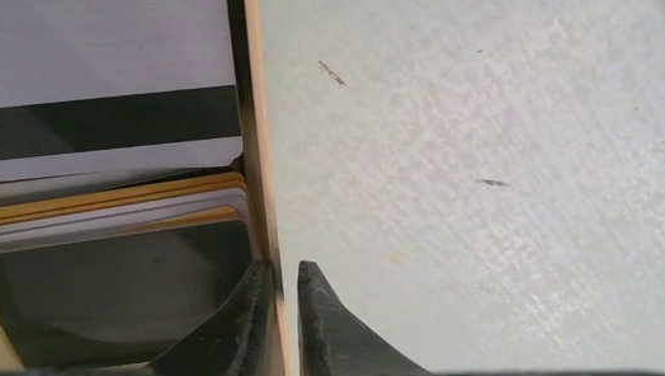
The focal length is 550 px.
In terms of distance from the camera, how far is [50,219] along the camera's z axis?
0.516ft

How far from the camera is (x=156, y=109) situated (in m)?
0.123

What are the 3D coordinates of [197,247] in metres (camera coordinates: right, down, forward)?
(-0.042, 0.018, 0.167)

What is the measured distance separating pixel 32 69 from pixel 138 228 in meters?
0.061

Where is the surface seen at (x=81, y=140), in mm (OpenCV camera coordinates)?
(-59, -11, 124)

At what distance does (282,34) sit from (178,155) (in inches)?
2.03

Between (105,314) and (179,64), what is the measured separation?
0.320ft

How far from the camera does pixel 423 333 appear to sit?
0.744ft

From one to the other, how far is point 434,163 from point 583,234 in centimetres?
7.0

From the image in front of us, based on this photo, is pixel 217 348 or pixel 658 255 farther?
pixel 658 255

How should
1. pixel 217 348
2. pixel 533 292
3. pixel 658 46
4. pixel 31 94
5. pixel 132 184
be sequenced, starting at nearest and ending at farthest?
1. pixel 217 348
2. pixel 31 94
3. pixel 132 184
4. pixel 658 46
5. pixel 533 292

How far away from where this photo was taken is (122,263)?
16.6cm

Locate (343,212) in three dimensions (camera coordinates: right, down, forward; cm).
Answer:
(0.3, 0.9, 19.2)

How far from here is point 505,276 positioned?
21.8cm

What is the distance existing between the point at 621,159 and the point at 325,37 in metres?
0.115

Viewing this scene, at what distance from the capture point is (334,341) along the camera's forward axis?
0.088 m

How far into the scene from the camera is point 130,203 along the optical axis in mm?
159

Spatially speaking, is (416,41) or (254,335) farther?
(416,41)

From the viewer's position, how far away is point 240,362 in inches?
3.05

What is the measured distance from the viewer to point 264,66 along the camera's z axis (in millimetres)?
162

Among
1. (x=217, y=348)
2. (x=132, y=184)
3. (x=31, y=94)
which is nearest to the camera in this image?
(x=217, y=348)

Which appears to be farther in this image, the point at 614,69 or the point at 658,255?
the point at 658,255

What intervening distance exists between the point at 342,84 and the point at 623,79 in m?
0.092
